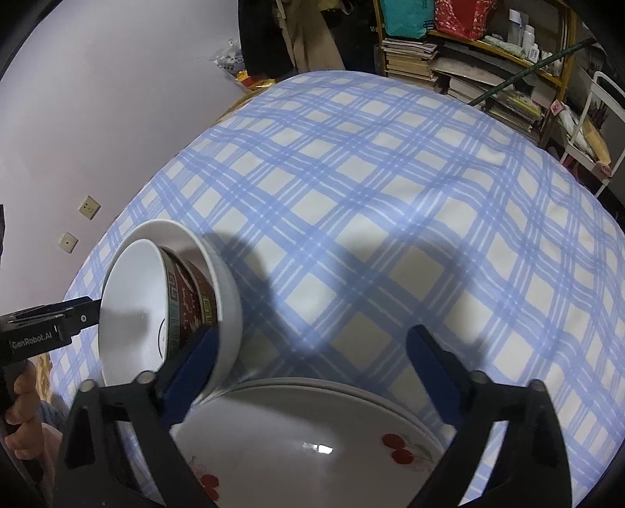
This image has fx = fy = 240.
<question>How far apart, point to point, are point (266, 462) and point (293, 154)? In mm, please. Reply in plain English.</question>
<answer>About 275 mm, straight-line.</answer>
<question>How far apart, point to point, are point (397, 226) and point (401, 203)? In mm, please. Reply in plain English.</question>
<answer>About 23 mm, straight-line.</answer>
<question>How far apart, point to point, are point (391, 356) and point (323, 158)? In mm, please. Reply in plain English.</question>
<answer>About 185 mm, straight-line.</answer>
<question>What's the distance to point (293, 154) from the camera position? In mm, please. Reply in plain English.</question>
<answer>Its depth is about 234 mm.</answer>
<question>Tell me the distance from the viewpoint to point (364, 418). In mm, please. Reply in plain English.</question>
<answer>Estimated at 107 mm.</answer>
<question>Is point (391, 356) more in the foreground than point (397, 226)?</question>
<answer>Yep</answer>
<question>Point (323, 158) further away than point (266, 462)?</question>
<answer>Yep</answer>
